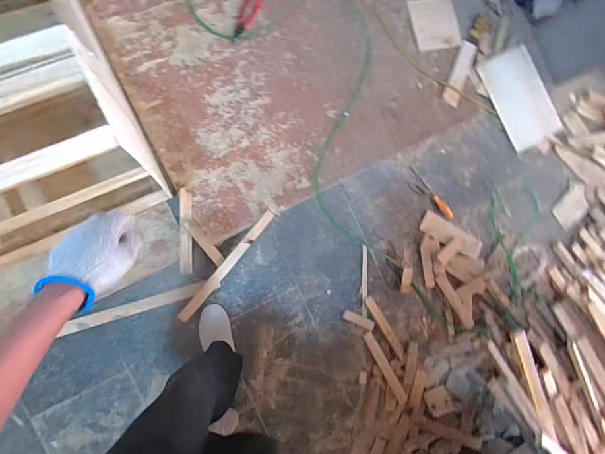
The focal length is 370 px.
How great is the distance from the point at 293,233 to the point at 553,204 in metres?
1.066

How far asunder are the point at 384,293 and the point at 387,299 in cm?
2.6

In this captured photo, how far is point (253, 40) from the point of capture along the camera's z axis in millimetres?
1245

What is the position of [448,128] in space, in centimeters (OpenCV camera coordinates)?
(55.1, -37.3, 138.3)

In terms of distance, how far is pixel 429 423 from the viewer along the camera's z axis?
126.0 centimetres

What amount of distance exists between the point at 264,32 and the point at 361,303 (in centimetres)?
99.4

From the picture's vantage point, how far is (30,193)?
1.086 metres

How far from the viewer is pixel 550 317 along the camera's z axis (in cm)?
127.2

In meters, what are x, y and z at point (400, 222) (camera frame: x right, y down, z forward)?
(0.362, -0.018, 1.347)

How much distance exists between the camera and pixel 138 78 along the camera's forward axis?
1.178m

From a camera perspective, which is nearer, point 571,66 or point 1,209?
point 1,209

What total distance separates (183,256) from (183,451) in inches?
25.31

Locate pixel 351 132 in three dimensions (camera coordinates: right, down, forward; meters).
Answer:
(0.176, -0.335, 1.305)

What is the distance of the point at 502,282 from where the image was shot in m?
1.381

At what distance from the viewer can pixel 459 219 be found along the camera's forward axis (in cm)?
138.9

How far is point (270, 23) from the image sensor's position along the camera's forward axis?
1253 mm

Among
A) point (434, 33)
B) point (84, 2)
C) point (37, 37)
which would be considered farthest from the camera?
point (434, 33)

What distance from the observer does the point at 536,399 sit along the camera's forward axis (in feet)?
3.429

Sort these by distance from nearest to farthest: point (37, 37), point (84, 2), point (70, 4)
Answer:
point (37, 37) < point (70, 4) < point (84, 2)

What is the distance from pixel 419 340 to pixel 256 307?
0.607m

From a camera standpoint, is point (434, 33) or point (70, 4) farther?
point (434, 33)

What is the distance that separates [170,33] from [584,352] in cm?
174.1

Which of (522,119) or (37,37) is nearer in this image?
(37,37)
